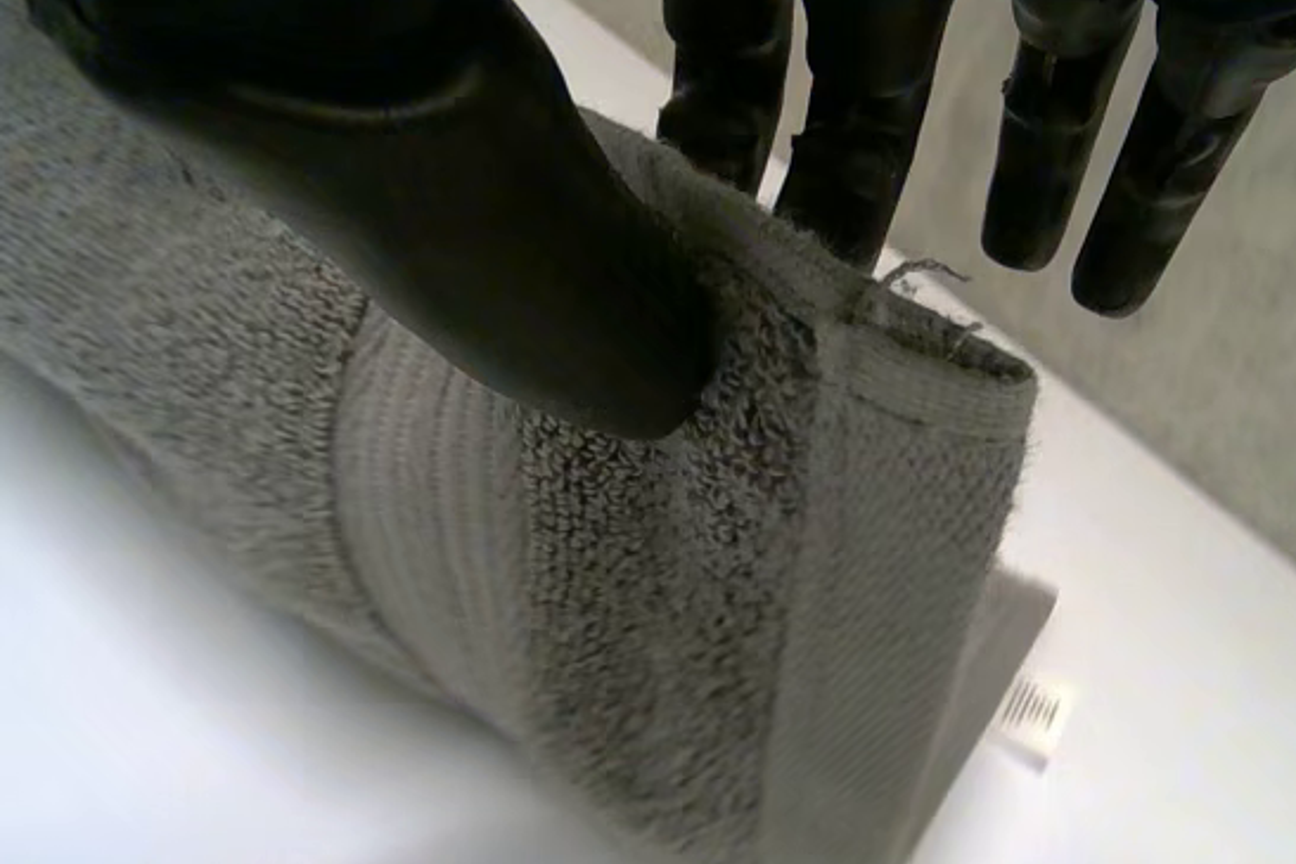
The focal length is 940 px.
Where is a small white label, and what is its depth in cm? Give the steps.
Pixel: (1036, 716)
Edges: (1003, 701), (1062, 731)
Apparent size = sqrt((1062 - 1003)^2 + (731 - 701)^2) = 66 px
Real size ≈ 2.5 cm
Distance from the camera = focal length * real size / apparent size = 940 * 2.5 / 66 = 35.6 cm
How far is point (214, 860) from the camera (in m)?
0.190
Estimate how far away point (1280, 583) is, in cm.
57.4
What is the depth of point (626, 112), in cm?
72.1
